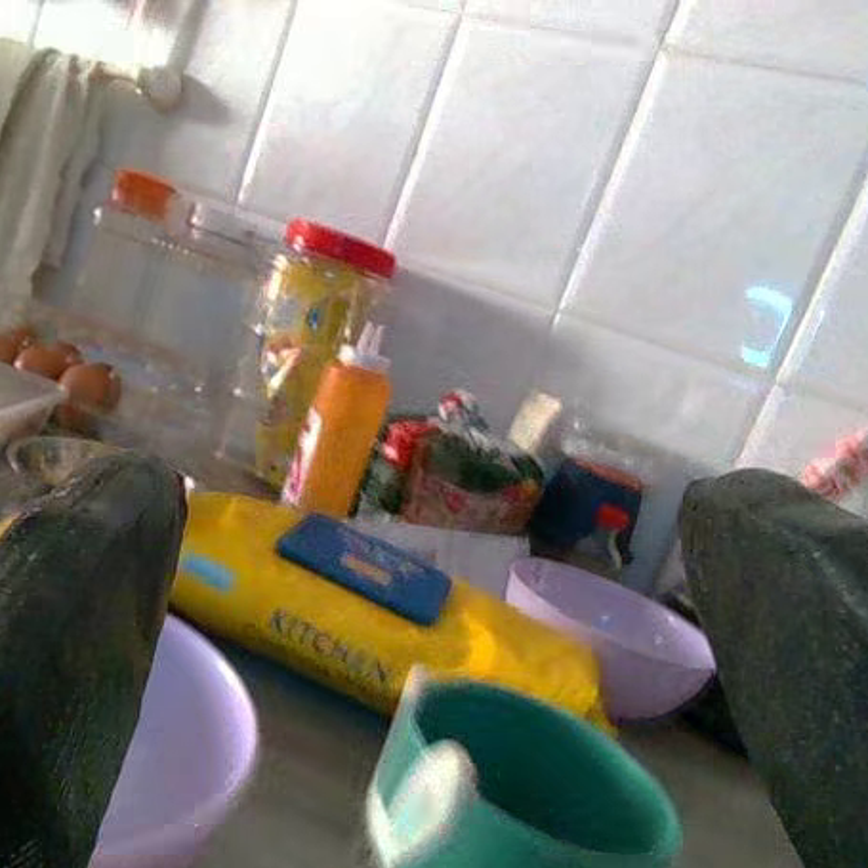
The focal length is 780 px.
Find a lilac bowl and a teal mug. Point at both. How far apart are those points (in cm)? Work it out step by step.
Lilac bowl: pixel (649, 678), depth: about 43.8 cm
Teal mug: pixel (458, 819), depth: about 20.7 cm
Offset across the image: about 14.6 cm
Depth offset = 43.8 - 20.7 = 23.1 cm
Distance = sqrt(offset across the image^2 + depth offset^2) = sqrt(14.6^2 + 23.1^2) = 27.3 cm
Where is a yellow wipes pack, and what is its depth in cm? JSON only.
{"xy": [239, 590], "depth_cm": 37.4}
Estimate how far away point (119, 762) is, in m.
0.082
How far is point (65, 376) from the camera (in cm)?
69.0
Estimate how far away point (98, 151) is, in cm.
89.7
